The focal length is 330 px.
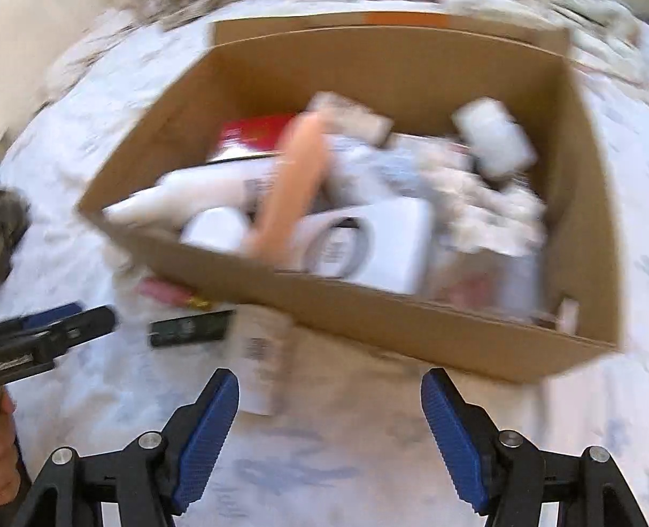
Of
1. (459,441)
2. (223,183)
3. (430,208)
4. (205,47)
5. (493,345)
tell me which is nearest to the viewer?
(459,441)

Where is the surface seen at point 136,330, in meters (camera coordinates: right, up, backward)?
(-0.148, -0.050, -0.226)

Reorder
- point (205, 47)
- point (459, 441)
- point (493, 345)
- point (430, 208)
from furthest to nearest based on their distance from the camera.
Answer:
point (205, 47), point (430, 208), point (493, 345), point (459, 441)

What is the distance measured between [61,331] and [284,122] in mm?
225

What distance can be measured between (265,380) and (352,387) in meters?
0.05

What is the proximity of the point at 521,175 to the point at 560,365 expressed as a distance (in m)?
0.13

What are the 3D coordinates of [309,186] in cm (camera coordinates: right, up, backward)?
(-0.8, 4.3, -17.9)

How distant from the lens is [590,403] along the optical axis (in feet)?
0.42

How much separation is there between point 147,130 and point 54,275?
23.8 centimetres

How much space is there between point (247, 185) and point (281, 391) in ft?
0.43

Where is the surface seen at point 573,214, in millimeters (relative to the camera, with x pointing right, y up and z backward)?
(121, 28, -127)

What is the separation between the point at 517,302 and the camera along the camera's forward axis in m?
0.15

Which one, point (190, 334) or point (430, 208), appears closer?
point (430, 208)

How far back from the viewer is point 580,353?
0.283 ft

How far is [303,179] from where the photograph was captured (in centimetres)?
17.6

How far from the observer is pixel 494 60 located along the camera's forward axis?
165mm

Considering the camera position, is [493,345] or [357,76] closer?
[493,345]

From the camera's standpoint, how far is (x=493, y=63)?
0.548 feet

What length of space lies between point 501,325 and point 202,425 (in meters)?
0.09

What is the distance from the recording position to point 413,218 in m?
0.15

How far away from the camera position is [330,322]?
167mm

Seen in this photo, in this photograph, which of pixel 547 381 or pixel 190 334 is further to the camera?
pixel 190 334

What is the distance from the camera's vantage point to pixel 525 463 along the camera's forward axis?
56 millimetres
